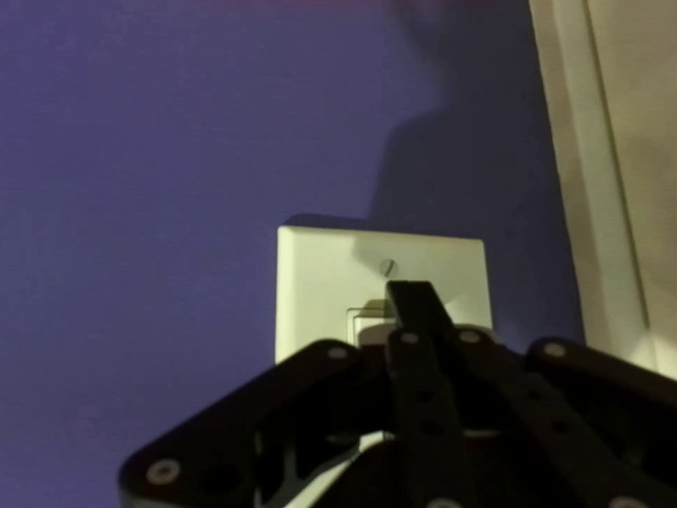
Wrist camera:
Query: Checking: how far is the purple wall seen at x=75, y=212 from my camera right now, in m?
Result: The purple wall seen at x=75, y=212 sits about 0.164 m away.
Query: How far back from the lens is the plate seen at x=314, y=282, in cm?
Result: 17.5 cm, roughly.
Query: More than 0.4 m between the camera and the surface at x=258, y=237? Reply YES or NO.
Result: NO
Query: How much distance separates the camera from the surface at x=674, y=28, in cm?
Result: I'd estimate 18.4 cm.
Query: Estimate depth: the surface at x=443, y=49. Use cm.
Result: 21.5 cm.
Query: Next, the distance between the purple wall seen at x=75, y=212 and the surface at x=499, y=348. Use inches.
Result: They're about 5.3 in apart.
